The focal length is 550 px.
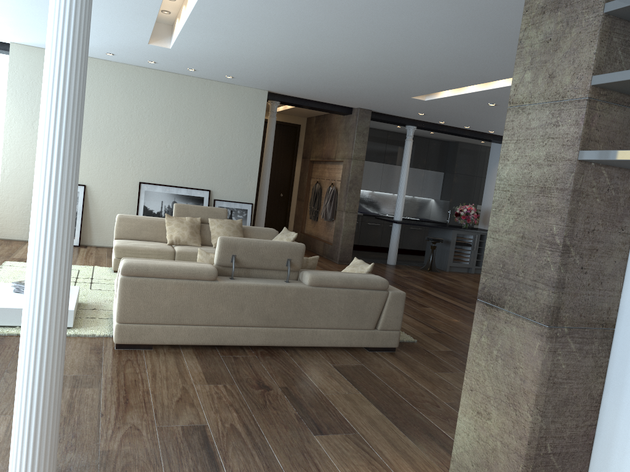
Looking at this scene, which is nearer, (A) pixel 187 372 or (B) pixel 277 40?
(A) pixel 187 372

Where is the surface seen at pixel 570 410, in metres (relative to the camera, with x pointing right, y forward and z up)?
(1.18, 2.53, -0.81)

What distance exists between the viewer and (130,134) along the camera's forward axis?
893cm

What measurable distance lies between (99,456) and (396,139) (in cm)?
1183

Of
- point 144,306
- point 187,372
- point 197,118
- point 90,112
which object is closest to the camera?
point 187,372

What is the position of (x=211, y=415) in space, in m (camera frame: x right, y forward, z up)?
(-0.64, 3.37, -1.11)

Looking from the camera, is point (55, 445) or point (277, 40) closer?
point (55, 445)

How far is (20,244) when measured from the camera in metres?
8.29

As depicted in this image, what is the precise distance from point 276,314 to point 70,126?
280cm

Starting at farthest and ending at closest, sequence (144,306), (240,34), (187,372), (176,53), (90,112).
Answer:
(90,112) → (176,53) → (240,34) → (144,306) → (187,372)

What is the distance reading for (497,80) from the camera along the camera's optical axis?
6.56 metres

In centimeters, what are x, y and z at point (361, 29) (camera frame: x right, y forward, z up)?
(44, 518, 197)

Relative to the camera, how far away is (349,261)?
1062 centimetres

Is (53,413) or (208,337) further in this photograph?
(208,337)

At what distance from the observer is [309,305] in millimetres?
4805

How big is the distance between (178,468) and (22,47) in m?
7.76

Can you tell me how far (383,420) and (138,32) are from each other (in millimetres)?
5318

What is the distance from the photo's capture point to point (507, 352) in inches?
104

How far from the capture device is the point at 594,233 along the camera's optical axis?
2430mm

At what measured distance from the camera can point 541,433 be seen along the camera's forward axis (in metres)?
2.49

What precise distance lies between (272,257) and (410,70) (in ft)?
10.7

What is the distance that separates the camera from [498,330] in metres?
2.71

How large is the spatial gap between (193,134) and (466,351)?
19.5 feet
